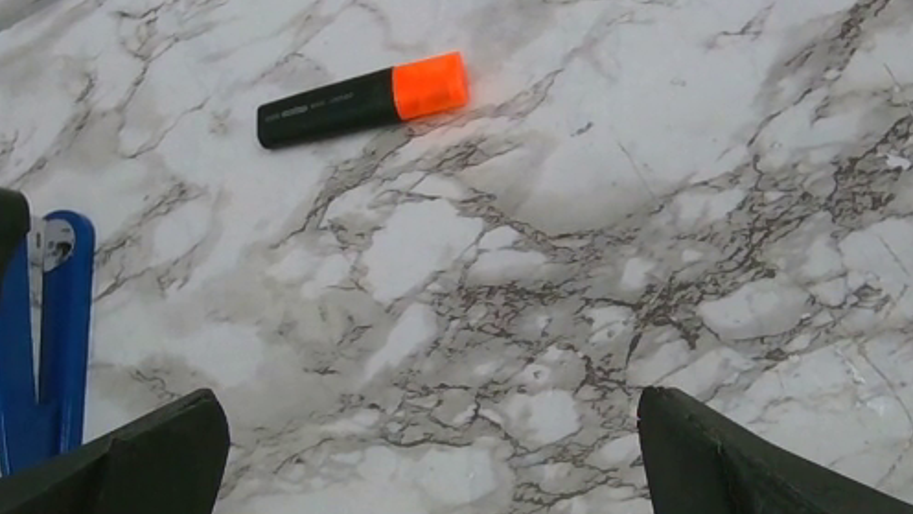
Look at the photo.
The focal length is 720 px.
lateral delta fingertips to the blue stapler seen at (8, 264)
[m] Round it. Return JSON. Use signs: + is right. -> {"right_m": -0.20}
Forward gap along the gripper's axis between gripper tips and the orange cap seen at (429, 85)? [m] Round it. Return JSON. -> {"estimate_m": 0.21}
Estimate how much forward motion is left before the fingertips draw level with the blue stapler seen at (8, 264). [m] Round it. Return JSON. -> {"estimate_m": 0.14}
